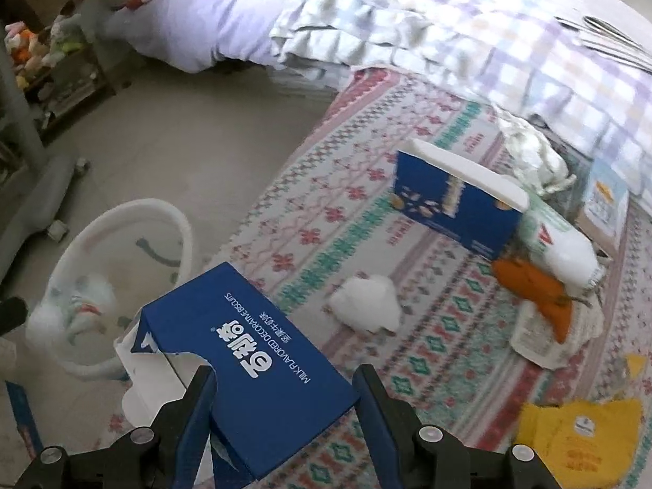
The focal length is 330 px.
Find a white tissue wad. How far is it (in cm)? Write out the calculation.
Location: (369, 310)
Opposite edges: (327, 302), (400, 304)
Size in the image = sqrt((400 - 327)^2 + (304 - 302)^2) = 73 px
True size: about 4.5 cm
Depth = focal length * true size / size in the image = 330 * 4.5 / 73 = 20.3 cm
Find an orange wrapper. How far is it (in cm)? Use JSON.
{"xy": [533, 289], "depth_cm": 17.0}
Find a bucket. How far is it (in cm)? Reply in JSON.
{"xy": [174, 220], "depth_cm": 28.3}
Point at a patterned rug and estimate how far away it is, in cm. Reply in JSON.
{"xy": [443, 373], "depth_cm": 17.8}
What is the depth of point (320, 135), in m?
0.29
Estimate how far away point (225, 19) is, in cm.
54.3
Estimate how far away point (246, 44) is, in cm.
56.0
